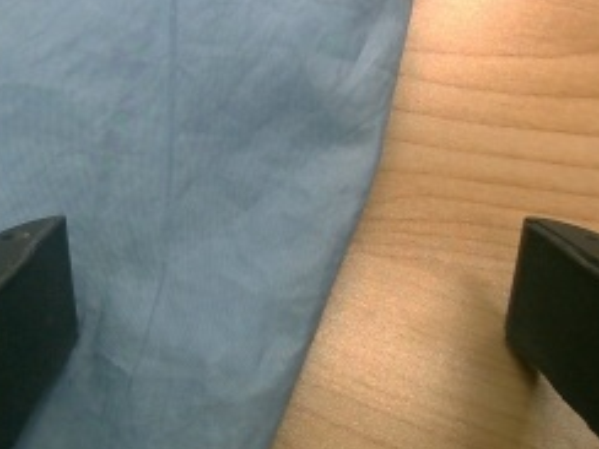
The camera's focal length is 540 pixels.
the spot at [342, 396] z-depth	10.0 cm
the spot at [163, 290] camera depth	9.0 cm
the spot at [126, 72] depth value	10.8 cm
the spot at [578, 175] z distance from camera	12.5 cm
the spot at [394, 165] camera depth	12.3 cm
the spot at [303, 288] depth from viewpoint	10.1 cm
